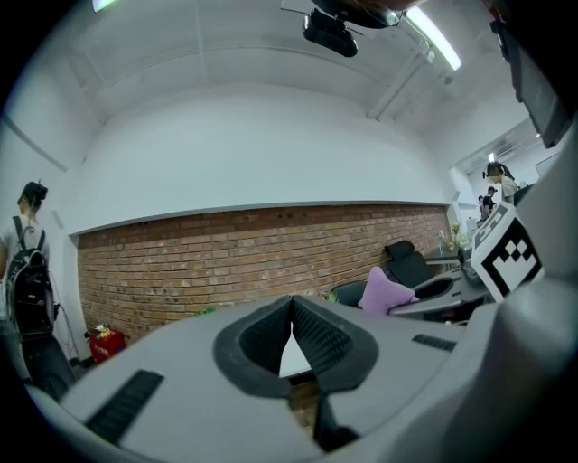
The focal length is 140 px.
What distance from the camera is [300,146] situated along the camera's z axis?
102.5 cm

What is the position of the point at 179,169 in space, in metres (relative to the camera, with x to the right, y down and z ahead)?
(-0.796, -0.434, 0.766)

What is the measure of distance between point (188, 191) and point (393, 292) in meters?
1.067

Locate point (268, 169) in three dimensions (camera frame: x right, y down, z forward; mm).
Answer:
(-152, -429, 909)

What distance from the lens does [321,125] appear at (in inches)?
45.76

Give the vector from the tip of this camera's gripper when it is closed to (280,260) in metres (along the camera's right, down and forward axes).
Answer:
(-0.075, 0.164, 0.820)

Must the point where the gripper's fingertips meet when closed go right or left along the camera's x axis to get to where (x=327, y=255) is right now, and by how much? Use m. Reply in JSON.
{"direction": "right", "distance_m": 0.280}

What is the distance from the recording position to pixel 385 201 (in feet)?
3.672

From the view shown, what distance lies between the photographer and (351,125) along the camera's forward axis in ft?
4.260

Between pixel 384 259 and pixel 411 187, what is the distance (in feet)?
3.342

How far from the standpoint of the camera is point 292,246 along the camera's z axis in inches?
38.21

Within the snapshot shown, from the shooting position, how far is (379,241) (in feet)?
3.807

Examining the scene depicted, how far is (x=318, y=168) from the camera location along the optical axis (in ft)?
3.307

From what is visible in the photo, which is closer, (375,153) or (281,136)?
(281,136)

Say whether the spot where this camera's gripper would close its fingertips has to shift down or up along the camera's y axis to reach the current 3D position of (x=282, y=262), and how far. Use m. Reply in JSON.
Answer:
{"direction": "down", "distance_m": 0.177}

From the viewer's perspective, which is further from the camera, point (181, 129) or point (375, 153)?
point (375, 153)

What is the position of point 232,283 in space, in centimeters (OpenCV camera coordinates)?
(-38.1, 35.7, 82.5)

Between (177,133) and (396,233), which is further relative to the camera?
(396,233)

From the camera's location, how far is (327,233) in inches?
41.57

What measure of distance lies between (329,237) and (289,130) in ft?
3.268

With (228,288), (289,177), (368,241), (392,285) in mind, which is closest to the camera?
(392,285)

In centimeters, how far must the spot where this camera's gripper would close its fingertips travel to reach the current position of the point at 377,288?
13.8

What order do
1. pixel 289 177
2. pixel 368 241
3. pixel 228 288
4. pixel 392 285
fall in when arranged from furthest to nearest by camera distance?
pixel 368 241, pixel 289 177, pixel 228 288, pixel 392 285

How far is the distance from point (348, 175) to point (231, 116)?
3.884 ft

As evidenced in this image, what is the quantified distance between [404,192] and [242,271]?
179.6 cm

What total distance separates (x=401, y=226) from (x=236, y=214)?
169.3 centimetres

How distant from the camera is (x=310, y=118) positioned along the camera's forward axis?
1.159m
